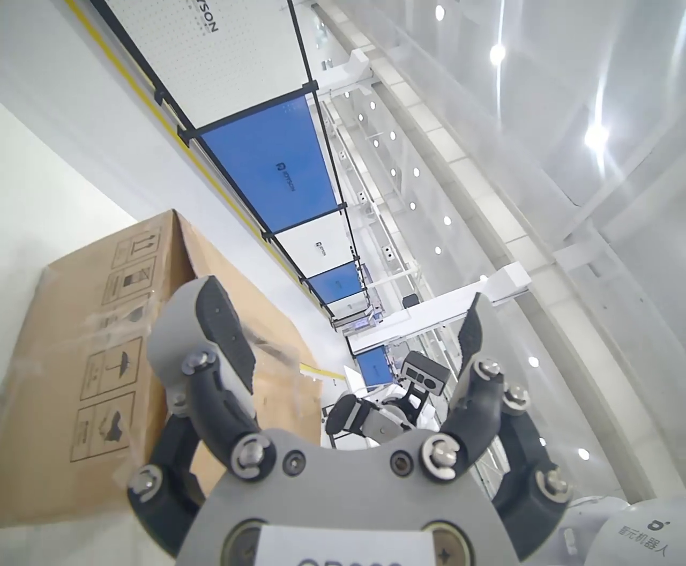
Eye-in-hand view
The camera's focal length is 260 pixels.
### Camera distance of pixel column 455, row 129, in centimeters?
555.1 centimeters

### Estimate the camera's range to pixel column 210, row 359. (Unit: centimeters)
7.7 centimeters

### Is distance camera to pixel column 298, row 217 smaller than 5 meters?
yep

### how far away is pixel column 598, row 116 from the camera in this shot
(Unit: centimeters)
302.6 centimeters

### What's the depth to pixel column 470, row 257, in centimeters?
592.9 centimeters

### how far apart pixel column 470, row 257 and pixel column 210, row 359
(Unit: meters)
6.561 meters

